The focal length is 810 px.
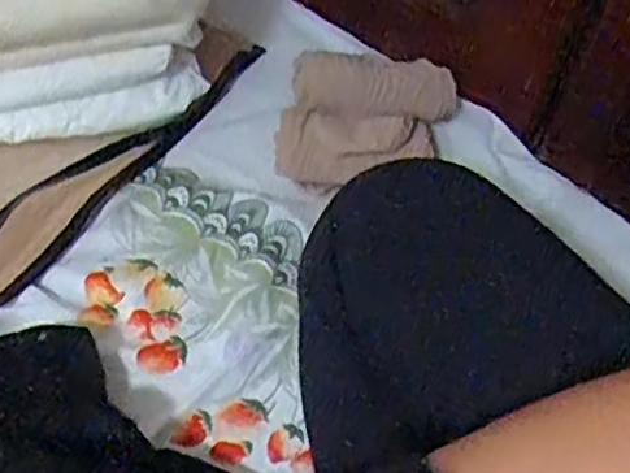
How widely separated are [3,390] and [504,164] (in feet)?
1.251

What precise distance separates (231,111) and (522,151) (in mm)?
229

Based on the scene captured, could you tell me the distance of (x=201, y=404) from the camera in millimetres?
505

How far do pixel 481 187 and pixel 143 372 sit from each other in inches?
9.40

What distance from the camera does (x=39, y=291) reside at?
54.5cm

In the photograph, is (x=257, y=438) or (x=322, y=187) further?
(x=322, y=187)

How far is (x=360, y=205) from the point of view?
43.4cm

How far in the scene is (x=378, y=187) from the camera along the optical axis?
1.427 feet

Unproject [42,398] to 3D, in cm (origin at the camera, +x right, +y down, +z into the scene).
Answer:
(-15.5, 9.2, 46.9)

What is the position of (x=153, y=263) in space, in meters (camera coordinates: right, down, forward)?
(-0.110, 0.018, 0.561)

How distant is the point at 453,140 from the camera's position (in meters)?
0.626

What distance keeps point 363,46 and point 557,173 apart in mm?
196

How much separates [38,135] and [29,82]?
0.146ft

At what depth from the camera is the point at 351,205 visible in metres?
0.435

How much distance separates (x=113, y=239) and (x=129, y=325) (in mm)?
70

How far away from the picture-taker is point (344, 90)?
59.2 cm

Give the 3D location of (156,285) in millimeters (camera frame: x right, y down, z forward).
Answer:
(-106, 33, 551)

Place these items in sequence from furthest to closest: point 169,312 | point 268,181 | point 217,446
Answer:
point 268,181 > point 169,312 > point 217,446

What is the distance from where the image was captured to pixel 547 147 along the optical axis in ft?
1.989

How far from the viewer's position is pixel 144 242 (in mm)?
572

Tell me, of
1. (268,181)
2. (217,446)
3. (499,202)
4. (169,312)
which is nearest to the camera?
(499,202)

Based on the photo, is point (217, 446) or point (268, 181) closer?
point (217, 446)

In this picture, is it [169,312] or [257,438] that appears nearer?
[257,438]
